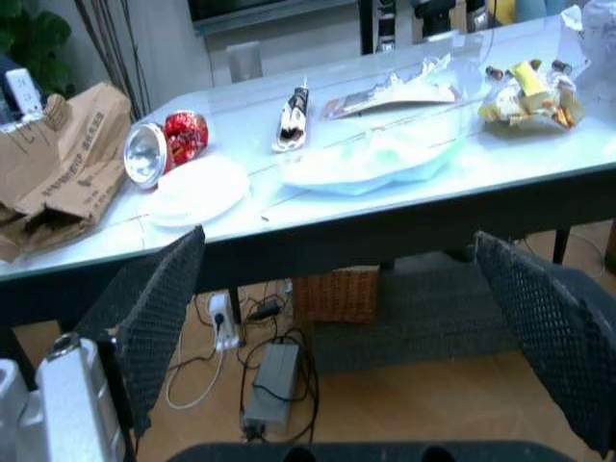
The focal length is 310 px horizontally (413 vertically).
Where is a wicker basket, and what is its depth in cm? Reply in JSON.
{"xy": [341, 295], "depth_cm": 110.1}
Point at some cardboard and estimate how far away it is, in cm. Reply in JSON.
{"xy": [61, 159], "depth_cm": 35.6}
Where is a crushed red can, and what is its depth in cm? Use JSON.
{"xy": [185, 129], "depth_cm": 40.6}
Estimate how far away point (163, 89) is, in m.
2.541
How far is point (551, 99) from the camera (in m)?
0.270
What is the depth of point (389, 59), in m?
0.772
